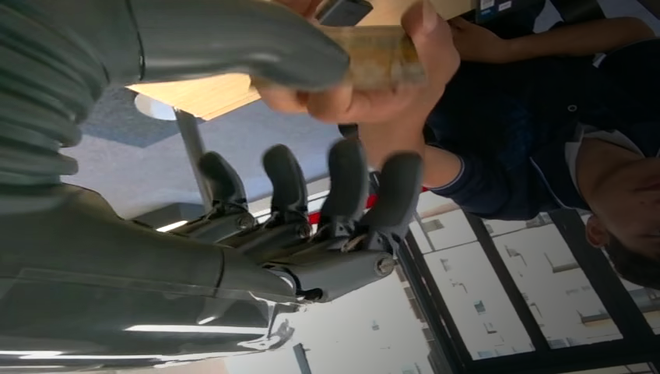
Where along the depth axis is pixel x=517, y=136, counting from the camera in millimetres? 577 millimeters
